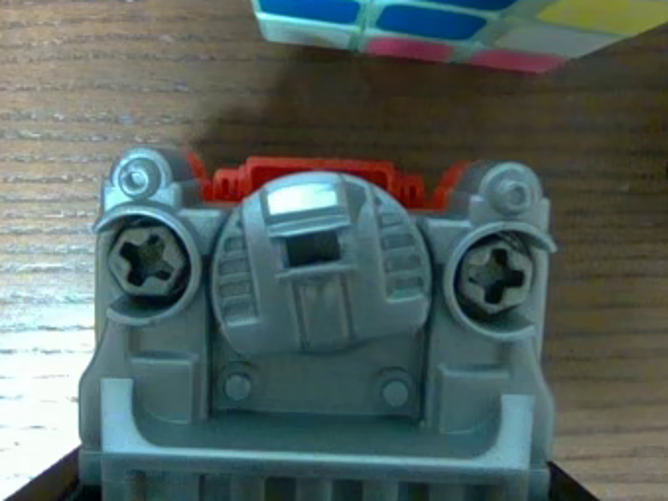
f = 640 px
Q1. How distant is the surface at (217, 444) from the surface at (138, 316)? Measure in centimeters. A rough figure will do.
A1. 2 centimetres.

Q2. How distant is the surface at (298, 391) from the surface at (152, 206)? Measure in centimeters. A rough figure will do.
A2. 3 centimetres.

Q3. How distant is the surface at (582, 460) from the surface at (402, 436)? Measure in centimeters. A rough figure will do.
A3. 8 centimetres.

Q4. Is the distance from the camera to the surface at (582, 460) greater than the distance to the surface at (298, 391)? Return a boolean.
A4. True

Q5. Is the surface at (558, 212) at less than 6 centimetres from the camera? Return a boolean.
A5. False

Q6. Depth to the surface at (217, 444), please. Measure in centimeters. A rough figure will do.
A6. 7 centimetres.

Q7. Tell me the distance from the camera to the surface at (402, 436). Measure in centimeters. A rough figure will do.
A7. 8 centimetres.

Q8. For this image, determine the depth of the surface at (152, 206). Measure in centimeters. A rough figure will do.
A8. 8 centimetres.

